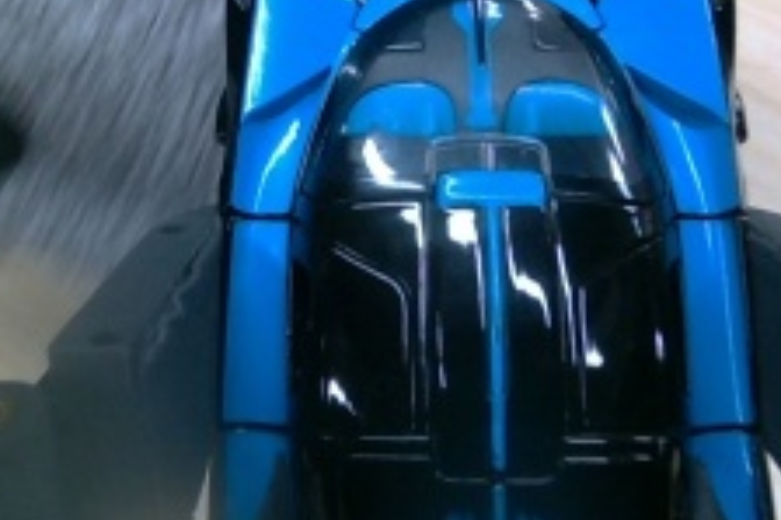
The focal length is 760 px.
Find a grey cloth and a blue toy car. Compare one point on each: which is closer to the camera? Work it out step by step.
Grey cloth: at (61, 12), depth ≈ 13.4 cm
Blue toy car: at (486, 465), depth ≈ 7.1 cm
Depths: 7.1 < 13.4
Answer: blue toy car
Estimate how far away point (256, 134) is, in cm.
8.2
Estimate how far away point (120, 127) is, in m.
0.13
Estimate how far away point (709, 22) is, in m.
0.08
